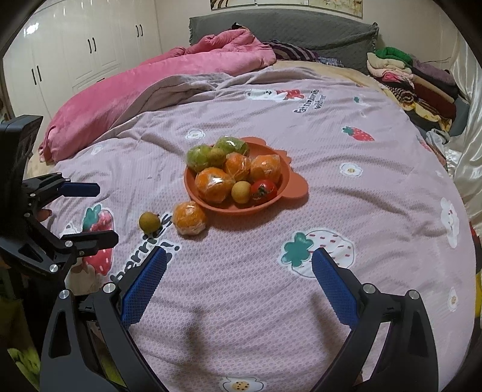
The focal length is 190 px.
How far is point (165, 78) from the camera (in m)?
0.38
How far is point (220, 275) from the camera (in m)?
0.16
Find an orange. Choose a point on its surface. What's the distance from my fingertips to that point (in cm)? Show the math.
Where the fingertips would meet: at (240, 249), depth ≈ 12.9 cm
Orange: at (213, 184), depth ≈ 20.1 cm
Forward = object depth - fingertip depth = 20.1 - 12.9 = 7.2 cm
Right of the fingertips ≈ -2.9 cm
Down from the fingertips ≈ -5.2 cm
Straight-line distance = √(forward² + right² + down²) = √(7.2² + (-2.9)² + (-5.2)²) = 9.3 cm
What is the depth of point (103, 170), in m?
0.27
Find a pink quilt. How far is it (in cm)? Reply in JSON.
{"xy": [92, 118], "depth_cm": 33.2}
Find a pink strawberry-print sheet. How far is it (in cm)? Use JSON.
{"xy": [238, 306], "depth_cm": 13.9}
